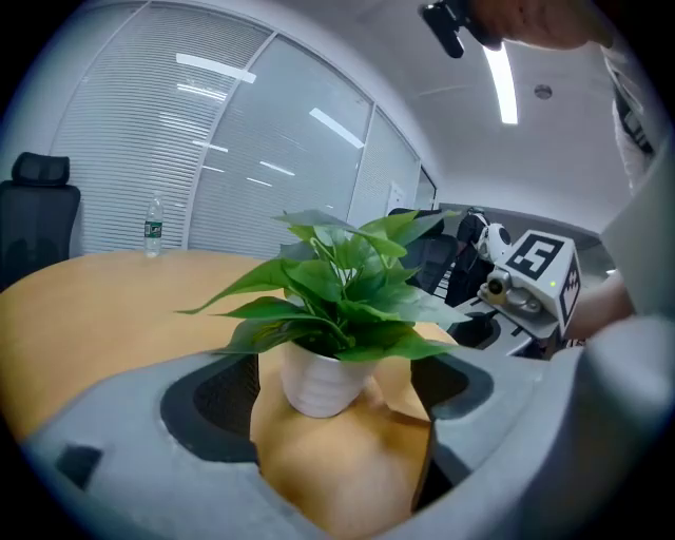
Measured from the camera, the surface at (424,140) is 1939mm away.
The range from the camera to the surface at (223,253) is 667mm.
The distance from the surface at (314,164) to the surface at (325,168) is 95mm.
